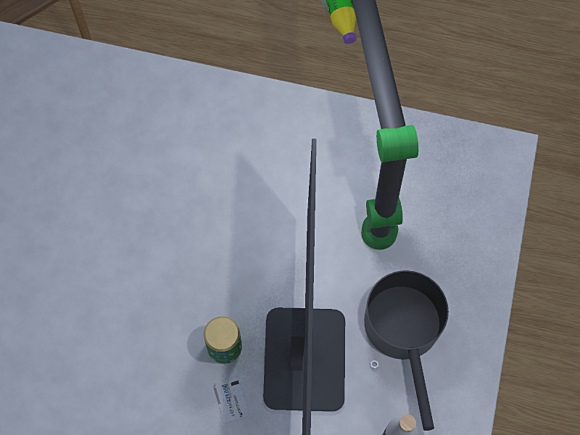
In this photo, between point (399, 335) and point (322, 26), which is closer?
point (399, 335)

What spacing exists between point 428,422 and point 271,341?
381mm

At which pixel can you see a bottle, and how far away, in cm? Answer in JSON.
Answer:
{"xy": [344, 19], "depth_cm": 224.0}

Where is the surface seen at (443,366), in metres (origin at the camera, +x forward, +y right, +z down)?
(2.061, 0.325, 0.316)

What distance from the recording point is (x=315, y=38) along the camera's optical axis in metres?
3.339

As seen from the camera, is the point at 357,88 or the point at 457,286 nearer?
the point at 457,286

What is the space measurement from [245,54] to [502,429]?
1.486m

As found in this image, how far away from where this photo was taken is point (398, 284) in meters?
2.111

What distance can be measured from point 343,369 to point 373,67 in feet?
2.088

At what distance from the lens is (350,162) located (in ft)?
7.353

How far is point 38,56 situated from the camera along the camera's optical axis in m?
2.341

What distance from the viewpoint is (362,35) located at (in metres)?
1.908

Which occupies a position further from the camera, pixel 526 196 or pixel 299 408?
pixel 526 196

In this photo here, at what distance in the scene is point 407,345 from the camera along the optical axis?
81.64 inches

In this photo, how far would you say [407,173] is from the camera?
223.1 cm

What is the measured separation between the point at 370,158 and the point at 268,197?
25.5cm

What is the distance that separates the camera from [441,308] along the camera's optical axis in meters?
2.057

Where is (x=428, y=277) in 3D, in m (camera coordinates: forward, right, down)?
(2.036, 0.289, 0.125)

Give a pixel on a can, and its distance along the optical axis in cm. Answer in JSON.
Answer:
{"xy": [222, 339], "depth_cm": 196.7}
